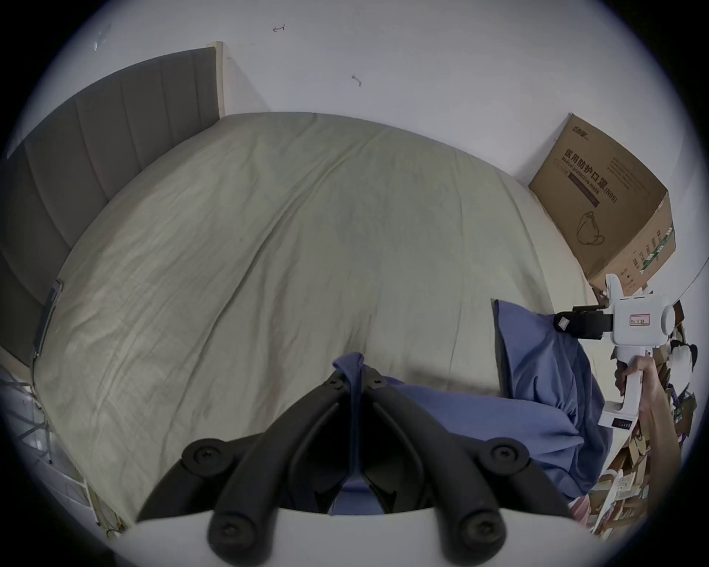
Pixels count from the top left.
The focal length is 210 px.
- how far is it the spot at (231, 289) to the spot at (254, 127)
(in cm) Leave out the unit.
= 60.4
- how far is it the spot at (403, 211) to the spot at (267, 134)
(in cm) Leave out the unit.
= 46.0
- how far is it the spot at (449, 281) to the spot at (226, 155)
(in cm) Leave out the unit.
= 52.8
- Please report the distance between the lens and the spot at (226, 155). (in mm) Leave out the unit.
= 368
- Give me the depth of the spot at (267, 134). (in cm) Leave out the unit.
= 45.7
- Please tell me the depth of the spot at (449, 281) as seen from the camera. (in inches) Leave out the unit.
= 10.4
